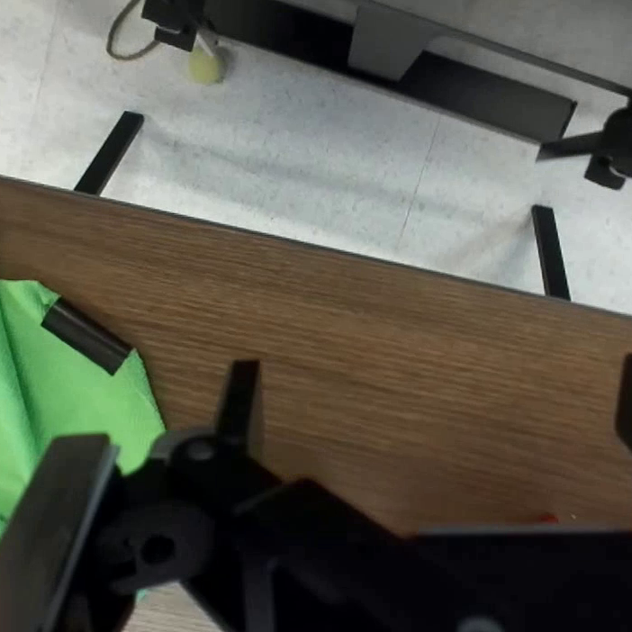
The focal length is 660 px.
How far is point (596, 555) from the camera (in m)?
0.090
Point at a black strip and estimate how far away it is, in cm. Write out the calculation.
Location: (69, 324)
Edge pixels: (48, 309), (123, 361)
Apparent size = √((123 - 48)² + (361 - 309)²) = 91 px
Real size ≈ 4.9 cm
Distance from the camera = focal length × real size / apparent size = 660 × 4.9 / 91 = 35.5 cm
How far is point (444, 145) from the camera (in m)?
1.094
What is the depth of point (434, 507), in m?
0.400
